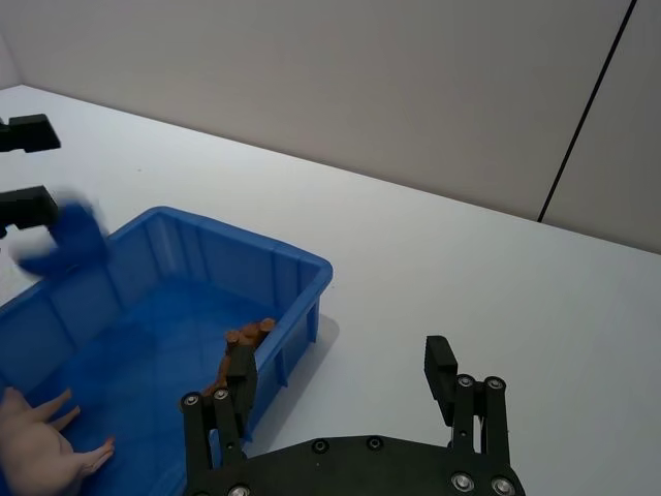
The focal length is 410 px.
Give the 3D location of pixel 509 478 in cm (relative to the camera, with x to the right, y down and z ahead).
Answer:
(4.8, 6.1, 10.7)

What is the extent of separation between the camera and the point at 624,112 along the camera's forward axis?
39.8 cm

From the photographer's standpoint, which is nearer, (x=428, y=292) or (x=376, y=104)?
(x=428, y=292)

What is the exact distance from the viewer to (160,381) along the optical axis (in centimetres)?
30.3

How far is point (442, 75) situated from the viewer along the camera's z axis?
45.7 centimetres

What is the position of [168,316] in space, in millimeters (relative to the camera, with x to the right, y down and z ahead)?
(-138, 59, 351)

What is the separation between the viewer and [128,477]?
0.820 ft

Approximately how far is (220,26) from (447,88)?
12.37 inches

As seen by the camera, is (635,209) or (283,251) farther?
(635,209)

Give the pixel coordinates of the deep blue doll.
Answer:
(67, 234)

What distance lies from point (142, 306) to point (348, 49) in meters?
0.370

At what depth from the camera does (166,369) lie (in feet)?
1.023

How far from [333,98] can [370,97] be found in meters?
0.052

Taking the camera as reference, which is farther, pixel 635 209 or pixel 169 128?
pixel 169 128

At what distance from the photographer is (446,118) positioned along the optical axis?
0.480 metres

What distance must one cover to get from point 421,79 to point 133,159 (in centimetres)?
40.3

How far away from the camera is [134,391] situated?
0.296 m

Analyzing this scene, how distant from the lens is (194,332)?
1.116 feet
